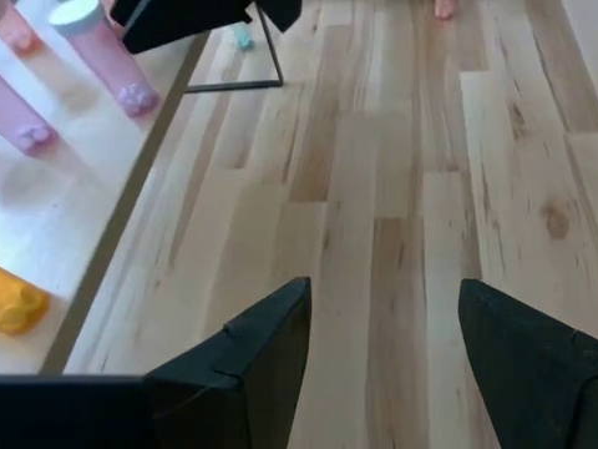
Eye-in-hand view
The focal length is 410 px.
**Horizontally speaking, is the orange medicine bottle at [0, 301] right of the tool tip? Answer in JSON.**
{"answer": false}

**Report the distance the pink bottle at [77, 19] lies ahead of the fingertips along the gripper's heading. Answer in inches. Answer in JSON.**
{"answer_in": 5.4}

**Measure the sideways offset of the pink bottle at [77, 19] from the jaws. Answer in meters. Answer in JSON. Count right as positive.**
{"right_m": -0.157}

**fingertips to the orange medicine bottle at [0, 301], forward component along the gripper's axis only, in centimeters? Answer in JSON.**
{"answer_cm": 5.0}

